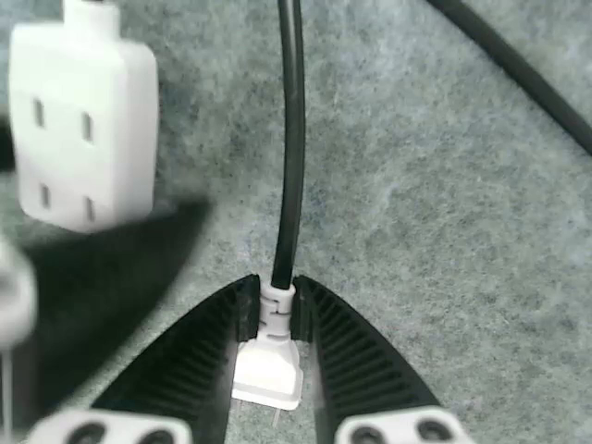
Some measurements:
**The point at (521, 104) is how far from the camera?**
12.4 cm.

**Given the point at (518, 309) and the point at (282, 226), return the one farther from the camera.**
The point at (518, 309).

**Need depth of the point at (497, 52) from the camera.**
11.9 cm.

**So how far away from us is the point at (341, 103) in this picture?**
12.4 cm.

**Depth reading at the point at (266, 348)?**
12.5 cm.

